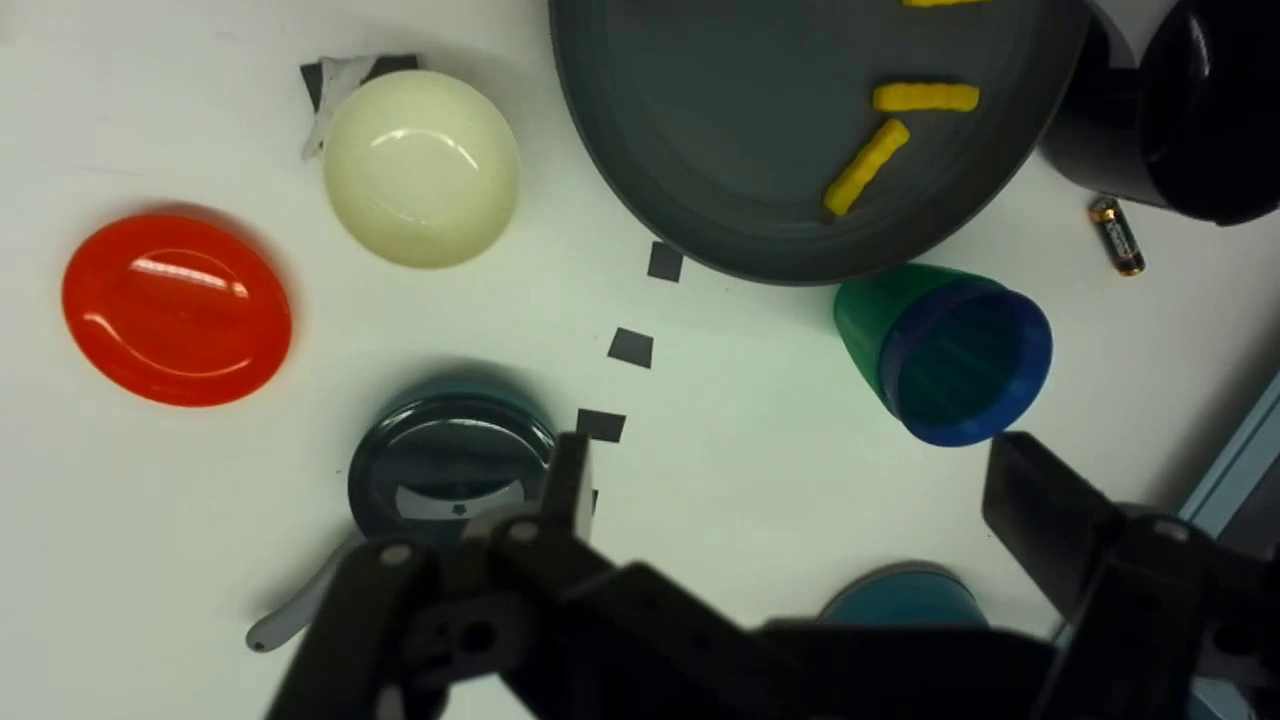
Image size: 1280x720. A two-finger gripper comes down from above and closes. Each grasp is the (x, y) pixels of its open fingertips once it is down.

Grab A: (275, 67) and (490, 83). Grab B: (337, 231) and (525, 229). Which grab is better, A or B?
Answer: B

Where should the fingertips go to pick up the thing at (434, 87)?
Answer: [[328, 110], [532, 137]]

